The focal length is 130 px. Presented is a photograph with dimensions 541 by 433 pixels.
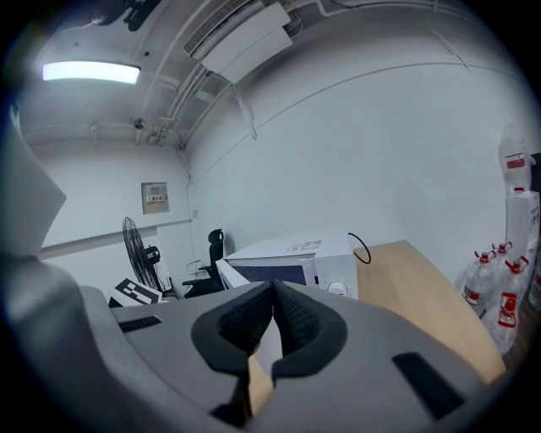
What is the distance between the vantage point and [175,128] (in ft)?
5.748

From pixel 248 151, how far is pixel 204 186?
1117 millimetres

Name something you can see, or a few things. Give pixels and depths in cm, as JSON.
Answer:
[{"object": "oven", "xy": [296, 253], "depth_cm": 33.6}]

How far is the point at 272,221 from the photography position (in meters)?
1.379

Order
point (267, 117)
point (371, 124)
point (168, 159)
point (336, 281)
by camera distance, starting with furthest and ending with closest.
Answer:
point (168, 159) > point (267, 117) > point (371, 124) > point (336, 281)

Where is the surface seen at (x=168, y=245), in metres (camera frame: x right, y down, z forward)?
(-1.904, 0.525, 1.952)

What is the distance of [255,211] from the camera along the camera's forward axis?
1490 millimetres

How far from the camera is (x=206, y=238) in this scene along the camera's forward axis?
2.196 metres

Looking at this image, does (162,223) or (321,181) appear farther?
(162,223)

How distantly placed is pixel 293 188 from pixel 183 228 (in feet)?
7.381

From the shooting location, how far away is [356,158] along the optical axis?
0.867 metres

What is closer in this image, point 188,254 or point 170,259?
point 170,259

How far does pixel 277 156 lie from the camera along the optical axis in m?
1.248

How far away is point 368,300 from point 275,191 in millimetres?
1163

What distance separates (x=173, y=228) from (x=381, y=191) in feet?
9.901

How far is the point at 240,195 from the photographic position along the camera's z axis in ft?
5.242

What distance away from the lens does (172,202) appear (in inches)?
82.95

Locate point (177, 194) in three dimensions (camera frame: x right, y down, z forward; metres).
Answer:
(-1.886, -0.445, 2.208)
